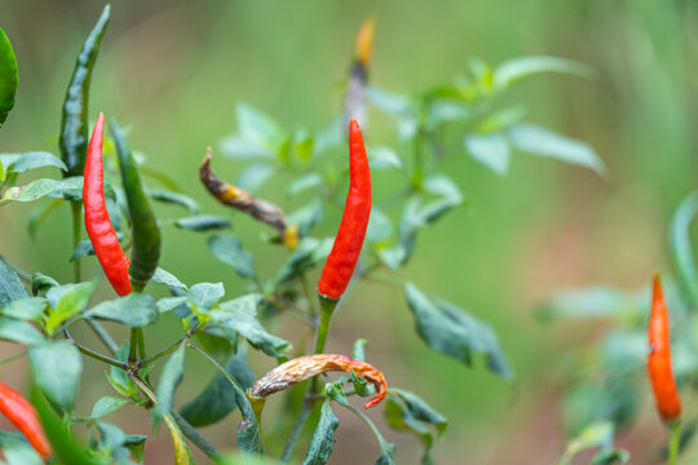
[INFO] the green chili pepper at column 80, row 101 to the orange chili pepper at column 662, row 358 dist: 19.2 centimetres
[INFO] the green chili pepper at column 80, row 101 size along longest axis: 4.9 centimetres
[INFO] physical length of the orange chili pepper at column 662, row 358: 4.5 centimetres
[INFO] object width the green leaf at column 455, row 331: 1.5 centimetres
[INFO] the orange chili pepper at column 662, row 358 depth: 33.3 centimetres
